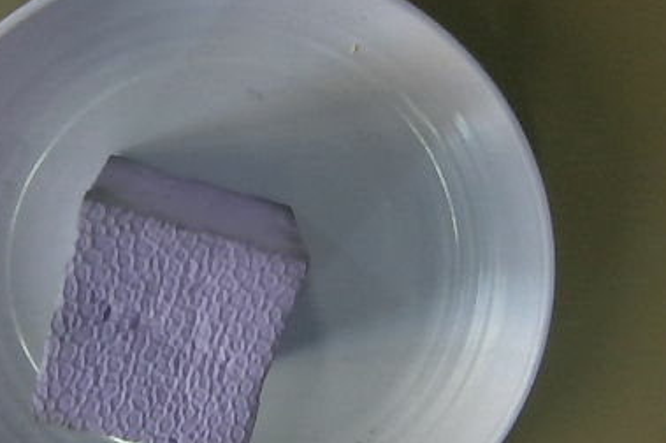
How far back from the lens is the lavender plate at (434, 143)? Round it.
25 cm
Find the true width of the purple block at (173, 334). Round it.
5 cm
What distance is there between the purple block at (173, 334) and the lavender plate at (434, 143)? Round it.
10 cm
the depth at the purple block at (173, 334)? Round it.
20 cm
